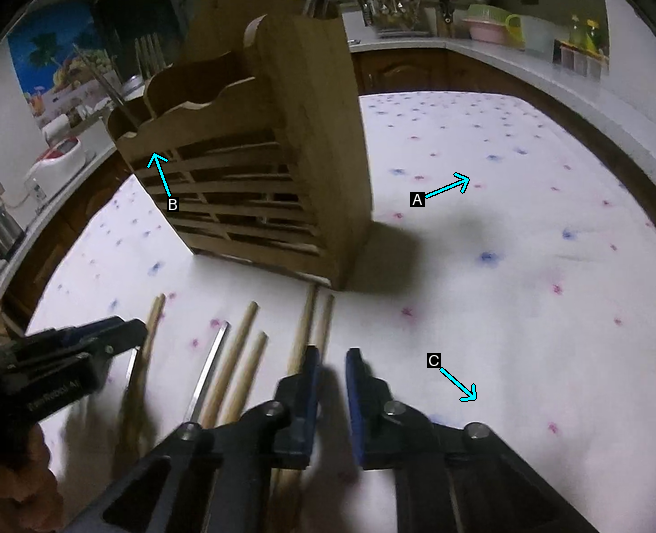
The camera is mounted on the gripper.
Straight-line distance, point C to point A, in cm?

approx. 16.6 centimeters

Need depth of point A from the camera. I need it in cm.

approx. 19.4 centimeters

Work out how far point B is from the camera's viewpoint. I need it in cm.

approx. 12.6 centimeters

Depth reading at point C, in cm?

approx. 9.8 centimeters

